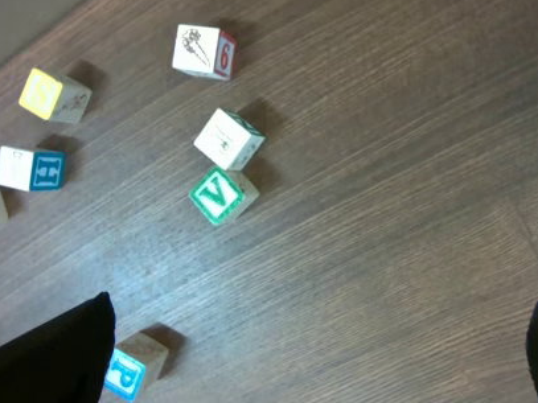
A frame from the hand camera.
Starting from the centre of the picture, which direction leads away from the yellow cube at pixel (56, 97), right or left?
right
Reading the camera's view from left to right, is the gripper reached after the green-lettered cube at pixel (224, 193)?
yes
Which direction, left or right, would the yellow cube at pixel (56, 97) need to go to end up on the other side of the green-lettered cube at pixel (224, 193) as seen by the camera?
right
